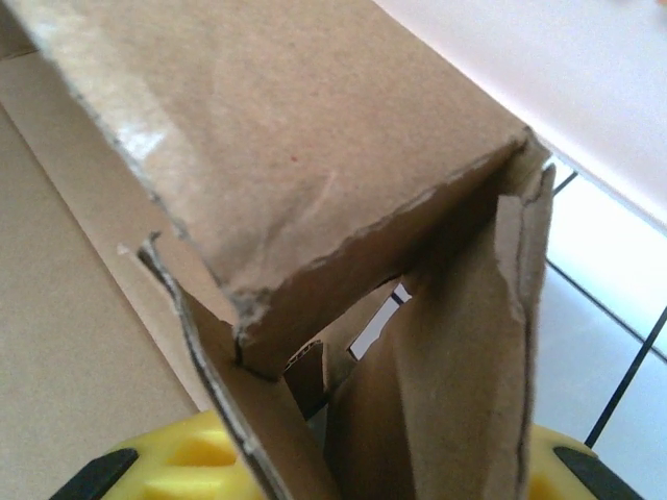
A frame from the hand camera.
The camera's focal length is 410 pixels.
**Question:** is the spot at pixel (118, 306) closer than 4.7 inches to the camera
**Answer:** No

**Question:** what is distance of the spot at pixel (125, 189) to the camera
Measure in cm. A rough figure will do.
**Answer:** 23

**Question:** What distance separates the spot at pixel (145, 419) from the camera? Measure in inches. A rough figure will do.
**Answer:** 7

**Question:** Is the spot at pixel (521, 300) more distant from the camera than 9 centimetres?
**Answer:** No

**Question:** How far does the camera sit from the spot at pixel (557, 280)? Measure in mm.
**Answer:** 252

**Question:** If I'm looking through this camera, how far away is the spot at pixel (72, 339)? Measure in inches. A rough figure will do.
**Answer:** 7

